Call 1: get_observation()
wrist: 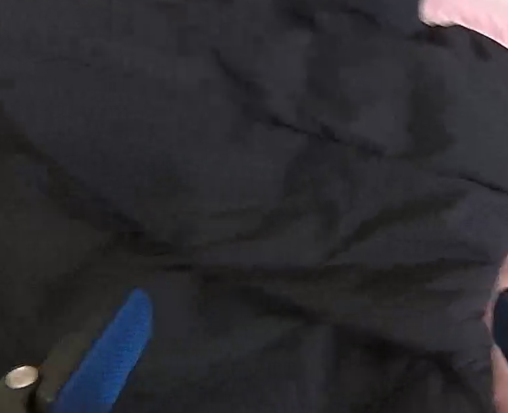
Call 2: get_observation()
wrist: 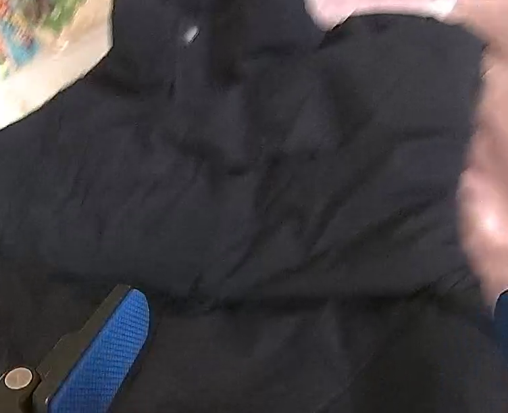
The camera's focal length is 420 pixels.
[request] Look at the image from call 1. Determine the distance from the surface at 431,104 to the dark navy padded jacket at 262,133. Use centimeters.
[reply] 10.4 centimetres
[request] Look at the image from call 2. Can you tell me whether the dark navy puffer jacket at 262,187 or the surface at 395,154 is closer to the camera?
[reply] The surface at 395,154
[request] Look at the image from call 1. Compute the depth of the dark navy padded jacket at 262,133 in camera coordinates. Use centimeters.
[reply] 23.9 centimetres
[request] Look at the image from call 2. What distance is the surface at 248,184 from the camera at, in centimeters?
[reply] 28.8 centimetres
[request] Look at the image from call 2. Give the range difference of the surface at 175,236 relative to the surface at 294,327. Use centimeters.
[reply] 6.1 centimetres
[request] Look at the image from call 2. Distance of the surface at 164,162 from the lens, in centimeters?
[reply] 33.2 centimetres
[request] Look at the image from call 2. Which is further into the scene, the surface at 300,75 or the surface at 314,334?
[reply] The surface at 300,75
